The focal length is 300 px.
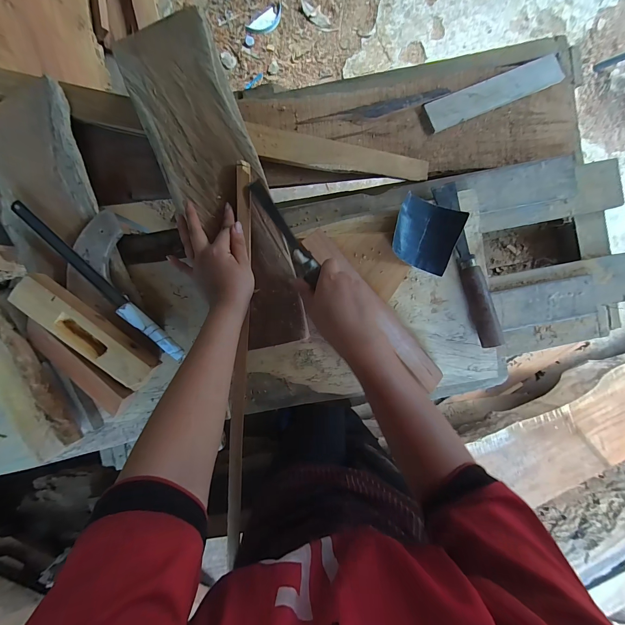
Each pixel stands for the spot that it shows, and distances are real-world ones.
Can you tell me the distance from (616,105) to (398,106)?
1.416 meters

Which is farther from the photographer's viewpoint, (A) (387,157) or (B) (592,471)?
(B) (592,471)

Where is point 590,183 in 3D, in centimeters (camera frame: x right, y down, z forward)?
(46.1, -21.4, 49.2)

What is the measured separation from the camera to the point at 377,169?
1.566 feet

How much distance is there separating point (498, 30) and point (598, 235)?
1206 millimetres

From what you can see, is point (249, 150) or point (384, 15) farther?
point (384, 15)

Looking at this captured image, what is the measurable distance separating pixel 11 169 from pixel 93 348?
0.299 metres

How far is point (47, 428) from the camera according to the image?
0.404 m

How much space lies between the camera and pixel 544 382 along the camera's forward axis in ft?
3.866

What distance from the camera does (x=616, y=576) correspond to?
101.8 cm

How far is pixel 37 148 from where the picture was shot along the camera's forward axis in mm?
434

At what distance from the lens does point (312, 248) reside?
413 millimetres

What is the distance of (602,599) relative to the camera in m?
1.029

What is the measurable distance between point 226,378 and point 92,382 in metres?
0.248

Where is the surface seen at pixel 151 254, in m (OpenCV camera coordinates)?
(-0.265, -0.096, 0.489)

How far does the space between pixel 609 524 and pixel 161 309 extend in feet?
4.830

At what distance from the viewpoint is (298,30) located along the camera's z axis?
1161mm

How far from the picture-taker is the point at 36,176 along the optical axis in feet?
1.445

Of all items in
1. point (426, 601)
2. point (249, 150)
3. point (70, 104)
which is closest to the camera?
point (426, 601)

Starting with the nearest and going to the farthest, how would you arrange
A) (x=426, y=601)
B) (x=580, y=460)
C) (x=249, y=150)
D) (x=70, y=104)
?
(x=426, y=601) → (x=249, y=150) → (x=70, y=104) → (x=580, y=460)

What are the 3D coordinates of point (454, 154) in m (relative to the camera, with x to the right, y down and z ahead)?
(0.248, -0.277, 0.520)

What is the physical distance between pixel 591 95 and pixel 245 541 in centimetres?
191.8

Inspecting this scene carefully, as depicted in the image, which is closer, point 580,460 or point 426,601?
point 426,601
